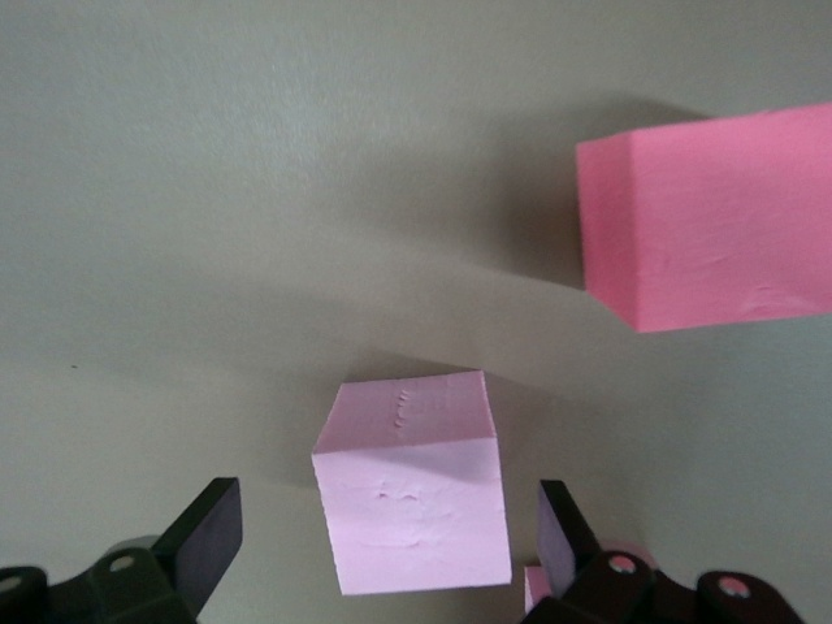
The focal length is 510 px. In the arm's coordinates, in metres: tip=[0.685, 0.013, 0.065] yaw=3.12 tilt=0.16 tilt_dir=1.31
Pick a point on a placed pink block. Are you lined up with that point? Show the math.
Placed pink block: at (406, 458)
Going straight down, the gripper lands at: (391, 491)
Gap right in the picture ≈ 0.006 m
Gap up in the picture ≈ 0.013 m
Picture right, in the arm's axes = (cos(yaw), sin(yaw)) = (cos(3.12), sin(3.12)) = (-1.000, 0.022)
Picture up, in the arm's axes = (-sin(yaw), cos(yaw)) = (-0.022, -1.000)
Move = gap right × picture right + gap up × picture up = 0.006 × (-1.000, 0.022) + 0.013 × (-0.022, -1.000) = (-0.006, -0.013) m
New position = tip + move = (0.685, 0.013) + (-0.006, -0.013) = (0.679, 0.000) m
Distance to move = √((-0.006)² + (-0.013)²) = 0.014 m
Lined up (within 0.02 m)? 0.014 < 0.02, so yes
